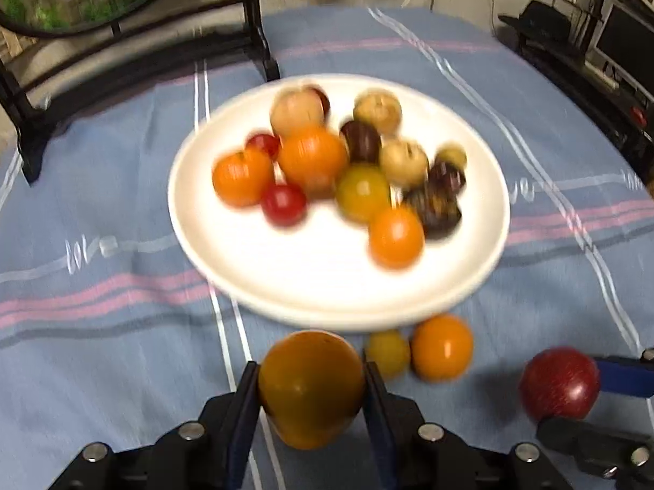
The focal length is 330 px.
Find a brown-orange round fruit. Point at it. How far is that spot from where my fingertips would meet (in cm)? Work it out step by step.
Where the fingertips would meet: at (308, 370), depth ≈ 13.1 cm
Brown-orange round fruit: at (311, 374), depth ≈ 9.9 cm
Forward = object depth − fingertip depth = 9.9 − 13.1 = -3.2 cm
Right of the fingertips ≈ 0.1 cm
Down from the fingertips ≈ -0.7 cm
Straight-line distance = √(forward² + right² + down²) = √((-3.2)² + 0.1² + (-0.7)²) = 3.3 cm
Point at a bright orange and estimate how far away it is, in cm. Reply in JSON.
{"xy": [242, 176], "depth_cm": 21.2}
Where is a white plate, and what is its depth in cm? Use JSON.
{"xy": [314, 275], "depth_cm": 21.3}
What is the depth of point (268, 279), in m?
0.207
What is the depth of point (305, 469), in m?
0.165
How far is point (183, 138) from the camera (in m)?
0.294
